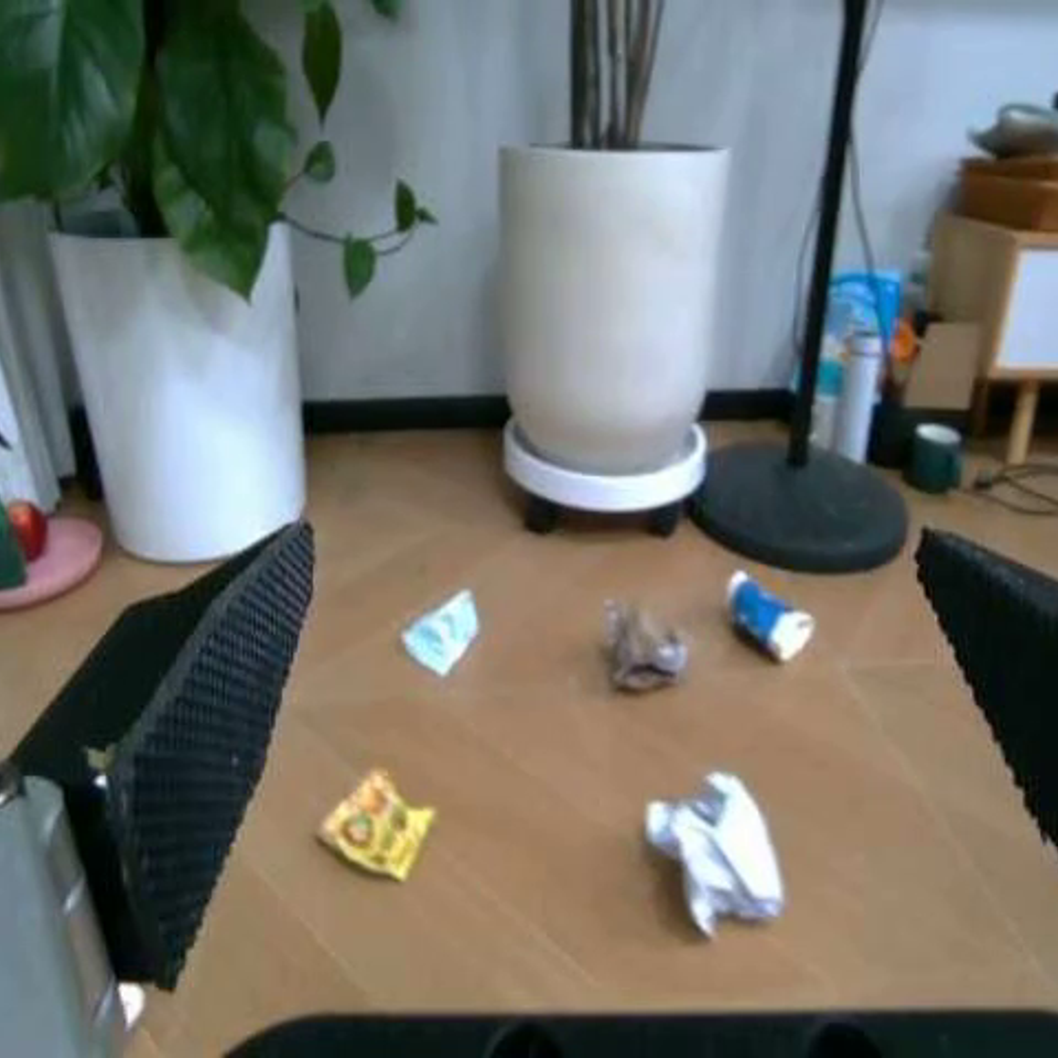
The picture puts the yellow wrapper at (373, 827) at a depth of 770 mm.
At its longest, the yellow wrapper at (373, 827) measures roughly 101 mm.
